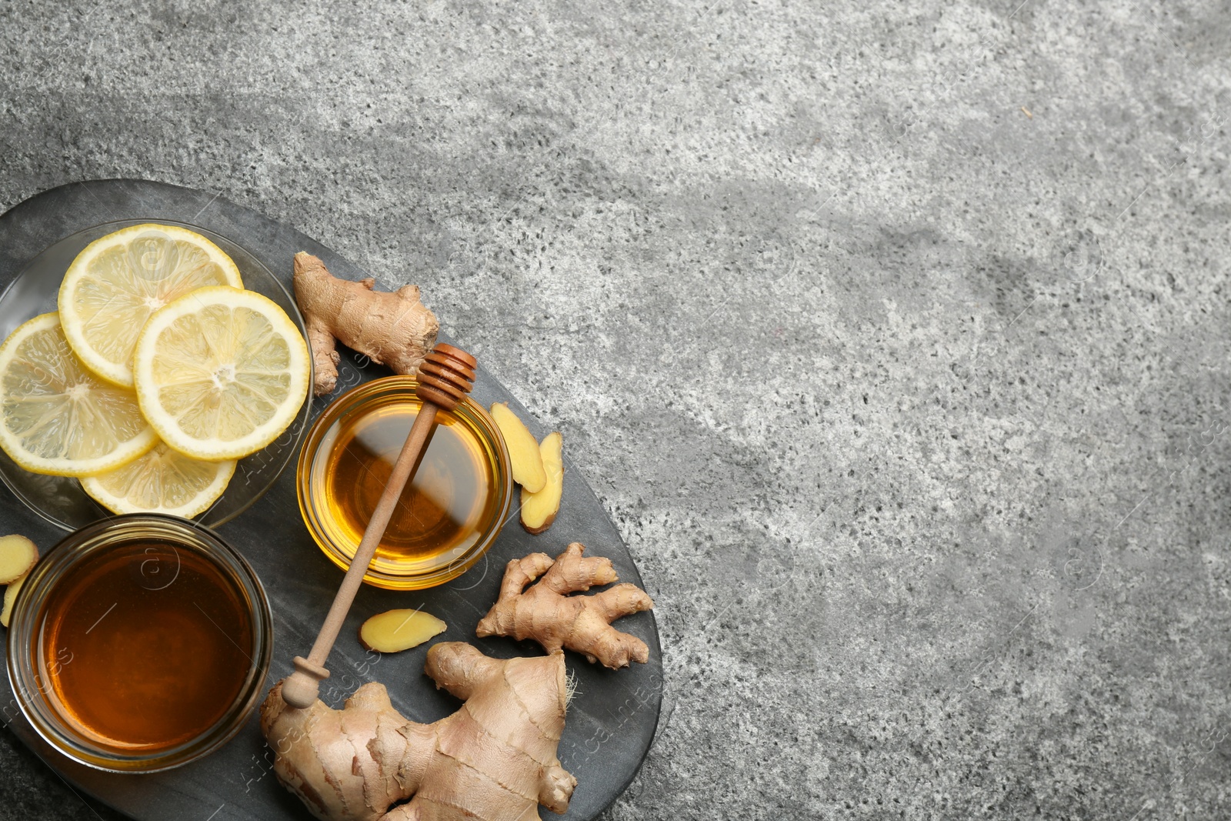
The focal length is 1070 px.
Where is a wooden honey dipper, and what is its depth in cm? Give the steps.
Pixel: (435, 396)
Endpoints: (295, 704), (459, 350)
Apparent size = sqrt((459 - 295)^2 + (704 - 350)^2) = 390 px
Physical size: about 14.7 cm
Depth = focal length * physical size / apparent size = 1070 * 14.7 / 390 = 40.3 cm
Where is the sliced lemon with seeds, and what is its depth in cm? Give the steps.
Pixel: (132, 289)
Endpoints: (68, 338), (203, 238)
Apparent size = sqrt((203 - 68)^2 + (338 - 238)^2) = 168 px
Physical size: about 6.3 cm
Depth = focal length * physical size / apparent size = 1070 * 6.3 / 168 = 40.1 cm
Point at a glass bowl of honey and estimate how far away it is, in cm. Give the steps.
Pixel: (425, 505)
Endpoints: (305, 443), (502, 527)
Apparent size = sqrt((502 - 305)^2 + (527 - 443)^2) = 214 px
Physical size: about 8.7 cm
Depth = focal length * physical size / apparent size = 1070 * 8.7 / 214 = 43.5 cm
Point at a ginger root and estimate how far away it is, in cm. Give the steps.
Pixel: (566, 609)
Endpoints: (500, 590), (649, 649)
Apparent size = sqrt((649 - 500)^2 + (649 - 590)^2) = 160 px
Physical size: about 6.5 cm
Depth = focal length * physical size / apparent size = 1070 * 6.5 / 160 = 43.5 cm
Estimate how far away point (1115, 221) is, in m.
0.602
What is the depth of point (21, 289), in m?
0.404
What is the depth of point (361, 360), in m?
0.439
